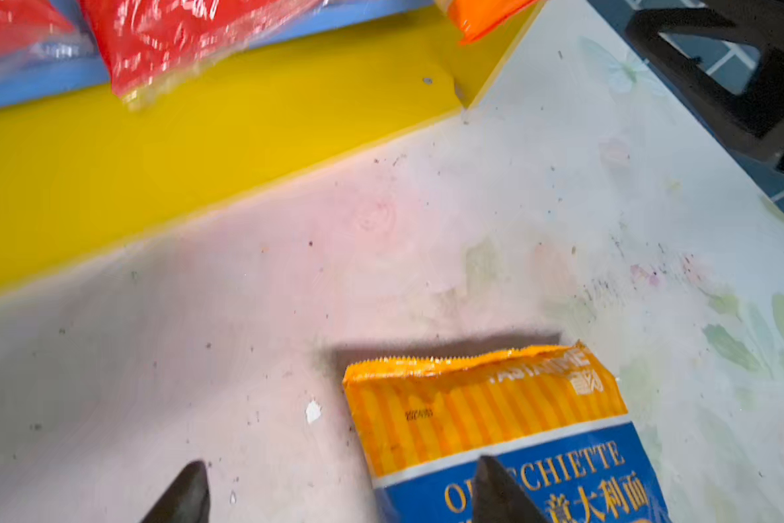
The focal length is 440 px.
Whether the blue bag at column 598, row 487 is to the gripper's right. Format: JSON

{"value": true}

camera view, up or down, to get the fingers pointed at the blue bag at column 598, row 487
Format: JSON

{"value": "down"}

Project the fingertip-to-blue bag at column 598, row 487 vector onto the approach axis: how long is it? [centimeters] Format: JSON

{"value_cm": 9.5}

